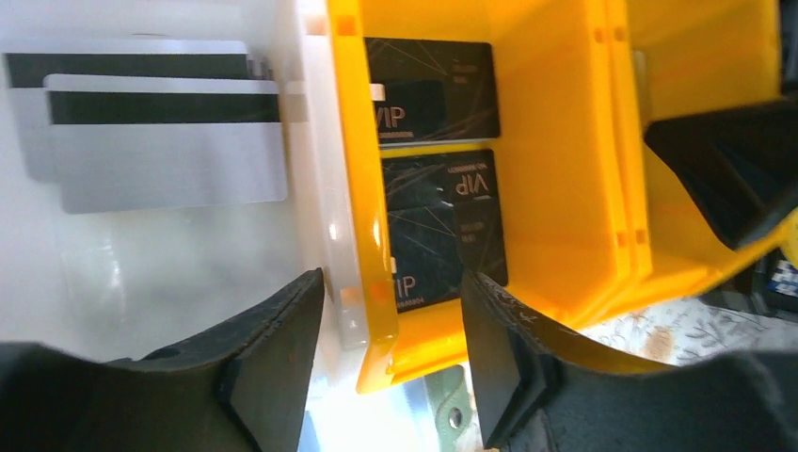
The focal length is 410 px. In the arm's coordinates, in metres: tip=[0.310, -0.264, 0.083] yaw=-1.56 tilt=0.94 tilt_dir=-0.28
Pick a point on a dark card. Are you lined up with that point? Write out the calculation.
Dark card: pixel (438, 107)
Where the gripper would land if it went straight down: (395, 281)
Gap right in the image ≈ 0.046 m
Gap up in the image ≈ 0.086 m
Image right, in the arm's axes = (cos(yaw), sin(yaw)) = (cos(-1.56), sin(-1.56)) = (0.011, -1.000)
Image up, in the arm's axes = (-sin(yaw), cos(yaw)) = (1.000, 0.011)
Move = gap right × image right + gap up × image up = 0.046 × (0.011, -1.000) + 0.086 × (1.000, 0.011) = (0.087, -0.045) m
Goal = tip + move = (0.310, -0.264) + (0.087, -0.045) = (0.397, -0.309) m
Length of the move = √(0.087² + (-0.045)²) = 0.098 m
Lined up (within 0.02 m)? 0.098 ≥ 0.02, so no
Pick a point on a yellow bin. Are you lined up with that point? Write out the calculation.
Yellow bin: pixel (585, 187)
Where the gripper would land if it went straight down: (395, 281)
Gap right in the image ≈ 0.089 m
Gap up in the image ≈ 0.039 m
Image right, in the arm's axes = (cos(yaw), sin(yaw)) = (cos(-1.56), sin(-1.56)) = (0.011, -1.000)
Image up, in the arm's axes = (-sin(yaw), cos(yaw)) = (1.000, 0.011)
Move = gap right × image right + gap up × image up = 0.089 × (0.011, -1.000) + 0.039 × (1.000, 0.011) = (0.040, -0.089) m
Goal = tip + move = (0.310, -0.264) + (0.040, -0.089) = (0.350, -0.353) m
Length of the move = √(0.040² + (-0.089)²) = 0.098 m
Lined up (within 0.02 m)? 0.098 ≥ 0.02, so no
